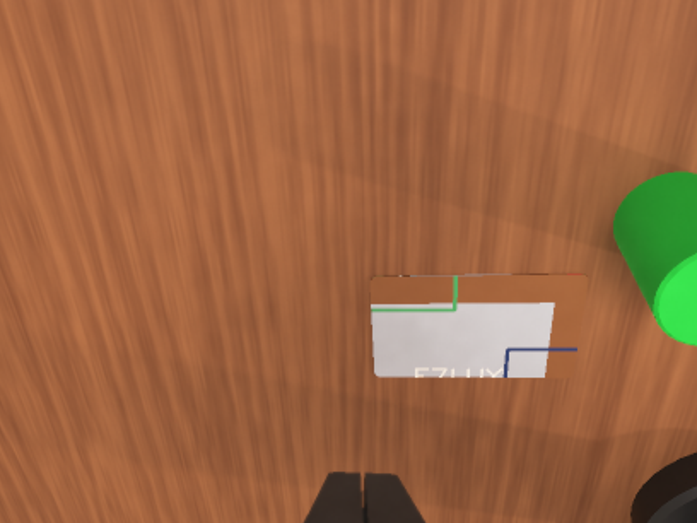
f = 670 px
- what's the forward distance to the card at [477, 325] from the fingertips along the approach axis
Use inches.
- 6.2 in
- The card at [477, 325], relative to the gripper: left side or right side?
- right
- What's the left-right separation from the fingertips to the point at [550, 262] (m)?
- 0.079 m right
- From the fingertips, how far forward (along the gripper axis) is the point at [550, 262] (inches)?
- 6.1 in
